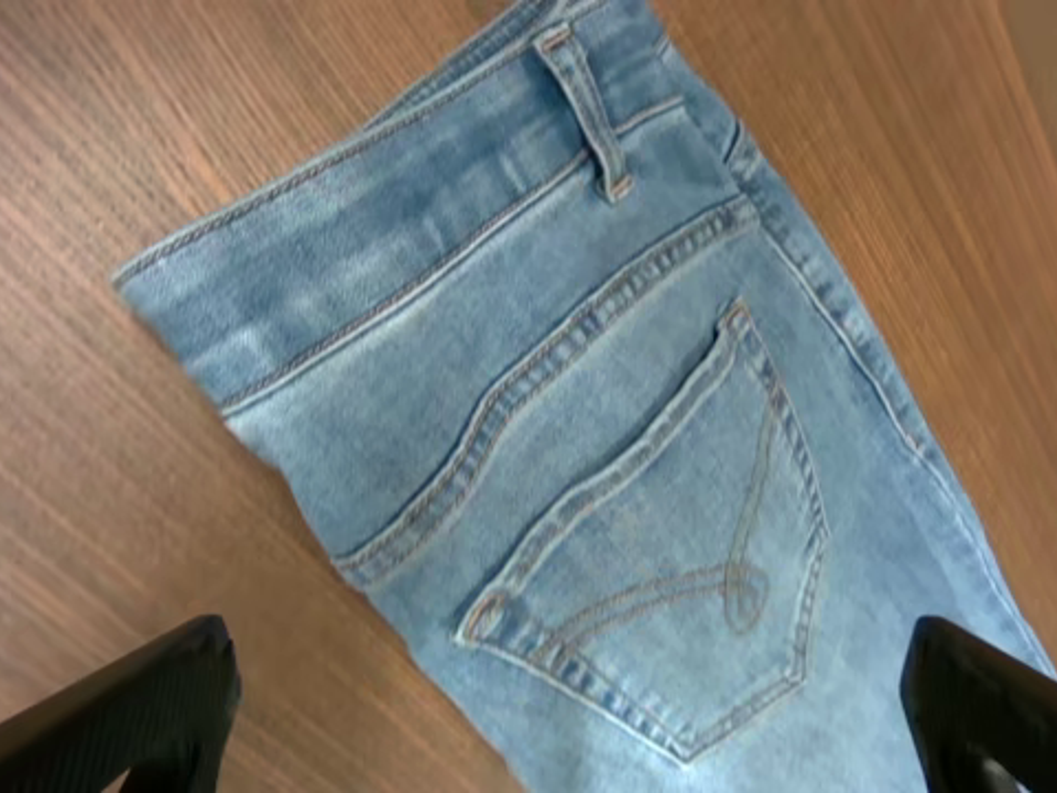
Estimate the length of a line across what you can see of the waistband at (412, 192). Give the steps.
True span ≈ 4.7 cm
Opposite edges: (367, 124), (457, 259)
Span in the image = √((457 - 367)² + (259 - 124)²) = 162 px
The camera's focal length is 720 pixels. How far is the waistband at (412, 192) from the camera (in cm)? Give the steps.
Depth = focal length × true span / span in the image = 720 × 4.7 / 162 = 20.9 cm
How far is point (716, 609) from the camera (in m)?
0.280
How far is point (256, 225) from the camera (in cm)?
19.6
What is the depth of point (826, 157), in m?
0.308
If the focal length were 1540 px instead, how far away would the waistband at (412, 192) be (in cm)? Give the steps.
Depth = focal length × true span / span in the image = 1540 × 4.7 / 162 = 44.7 cm
